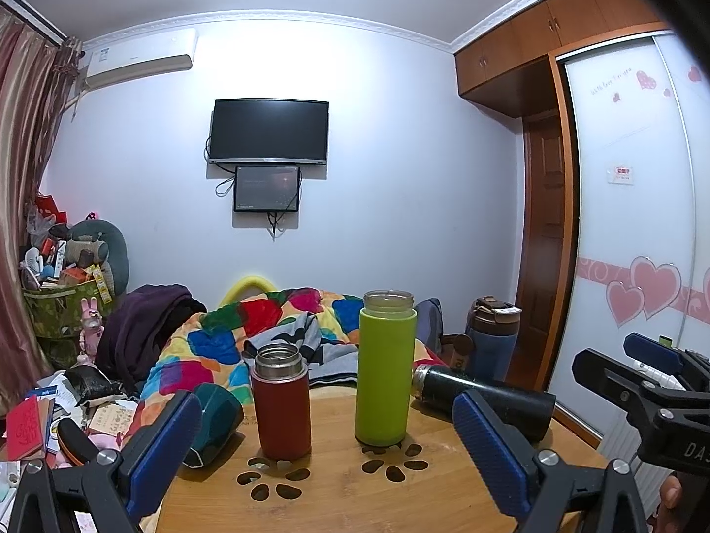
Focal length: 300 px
I'm trying to figure out which is smaller in real life, the wall-mounted television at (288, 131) or the taller green cup. Which is it? Answer: the taller green cup
Which vertical direction in the frame gets the taller green cup over to the wall-mounted television? Answer: up
From where the camera sits, is the wall-mounted television closer or farther than the taller green cup? Answer: farther
